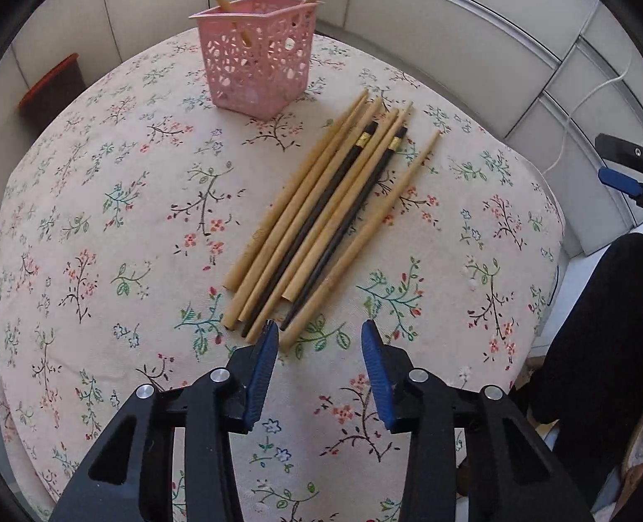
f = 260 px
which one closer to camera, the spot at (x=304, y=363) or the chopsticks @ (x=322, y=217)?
spot at (x=304, y=363)
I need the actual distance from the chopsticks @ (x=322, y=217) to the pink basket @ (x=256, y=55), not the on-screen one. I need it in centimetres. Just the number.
12.6
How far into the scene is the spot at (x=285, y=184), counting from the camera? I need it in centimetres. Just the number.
16.8
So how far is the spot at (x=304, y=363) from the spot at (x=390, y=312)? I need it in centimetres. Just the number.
5.7
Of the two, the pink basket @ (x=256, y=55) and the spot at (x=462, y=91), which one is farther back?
spot at (x=462, y=91)
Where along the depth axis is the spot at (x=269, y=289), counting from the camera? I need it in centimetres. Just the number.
13.9
